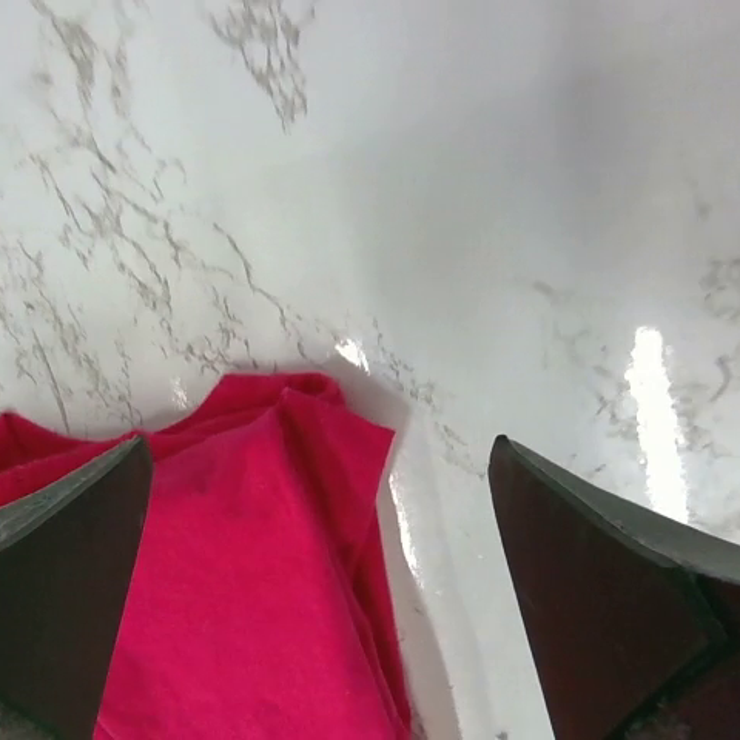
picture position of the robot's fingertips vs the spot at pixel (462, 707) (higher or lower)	higher
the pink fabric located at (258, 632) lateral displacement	0.024 meters left
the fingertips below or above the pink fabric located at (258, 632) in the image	above
